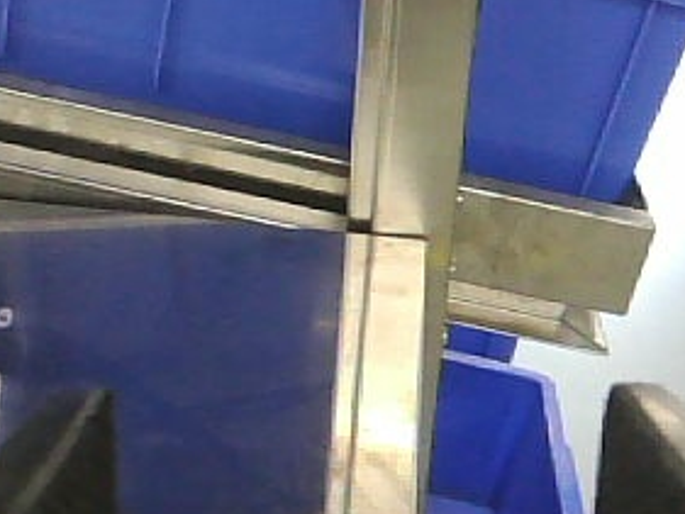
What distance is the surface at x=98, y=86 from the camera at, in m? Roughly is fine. 0.80
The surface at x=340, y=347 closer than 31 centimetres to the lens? nope
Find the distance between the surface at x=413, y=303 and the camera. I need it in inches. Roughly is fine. 26
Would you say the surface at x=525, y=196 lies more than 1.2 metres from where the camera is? nope
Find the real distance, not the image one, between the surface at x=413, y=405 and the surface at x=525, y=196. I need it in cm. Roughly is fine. 25
